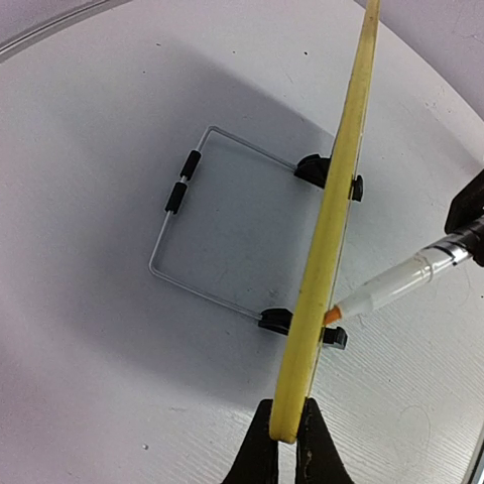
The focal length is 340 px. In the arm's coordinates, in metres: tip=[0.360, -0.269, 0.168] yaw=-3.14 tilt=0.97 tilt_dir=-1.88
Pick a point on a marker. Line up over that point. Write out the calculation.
Marker: at (451, 251)
Going straight down, the gripper lands at: (199, 396)
Gap right in the picture ~ 0.034 m
Gap up in the picture ~ 0.042 m
Picture right, in the arm's axes = (cos(yaw), sin(yaw)) = (cos(-3.14), sin(-3.14)) = (-1.000, -0.002)
Picture up, in the arm's axes = (-sin(yaw), cos(yaw)) = (0.002, -1.000)
Move = gap right * picture right + gap up * picture up = 0.034 * (-1.000, -0.002) + 0.042 * (0.002, -1.000) = (-0.034, -0.042) m
New position = tip + move = (0.360, -0.269) + (-0.034, -0.042) = (0.326, -0.311) m
Length of the move = sqrt((-0.034)**2 + (-0.042)**2) = 0.054 m
Lined up to begin with (within 0.02 m)? 0.054 >= 0.02, so no
